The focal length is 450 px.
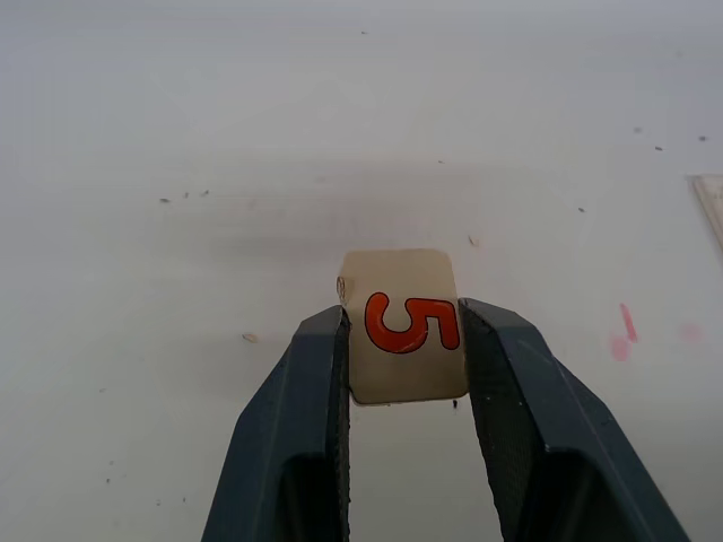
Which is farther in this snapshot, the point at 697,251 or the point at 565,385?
the point at 697,251

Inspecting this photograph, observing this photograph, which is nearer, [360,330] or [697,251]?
[360,330]

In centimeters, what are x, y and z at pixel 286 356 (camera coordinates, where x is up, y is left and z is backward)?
(-1.5, 1.3, -7.6)

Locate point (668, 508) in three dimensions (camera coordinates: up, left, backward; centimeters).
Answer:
(-2.9, -3.8, -5.4)

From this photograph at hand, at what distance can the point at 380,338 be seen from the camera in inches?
3.74

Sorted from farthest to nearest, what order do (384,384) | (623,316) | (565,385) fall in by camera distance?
(623,316), (384,384), (565,385)

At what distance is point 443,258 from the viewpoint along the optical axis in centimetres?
10.5

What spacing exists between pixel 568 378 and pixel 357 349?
4.2 cm

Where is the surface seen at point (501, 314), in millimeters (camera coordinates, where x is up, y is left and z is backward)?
(-9, -27, -87)

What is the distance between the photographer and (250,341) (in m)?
0.143

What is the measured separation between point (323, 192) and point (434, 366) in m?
0.104

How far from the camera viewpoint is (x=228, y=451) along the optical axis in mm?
62

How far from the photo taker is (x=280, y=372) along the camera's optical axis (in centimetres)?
7.2

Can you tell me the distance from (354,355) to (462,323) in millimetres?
24

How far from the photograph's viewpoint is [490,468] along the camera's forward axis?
0.256 ft

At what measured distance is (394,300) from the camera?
3.90 inches

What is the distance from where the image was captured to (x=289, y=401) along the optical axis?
0.065 meters

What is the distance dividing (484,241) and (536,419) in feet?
0.383

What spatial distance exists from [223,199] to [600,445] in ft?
0.497

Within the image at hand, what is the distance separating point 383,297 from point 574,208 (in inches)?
4.79

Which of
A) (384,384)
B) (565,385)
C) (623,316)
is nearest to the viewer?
(565,385)

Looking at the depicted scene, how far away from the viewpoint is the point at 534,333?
7.6 cm

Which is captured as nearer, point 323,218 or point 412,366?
point 412,366
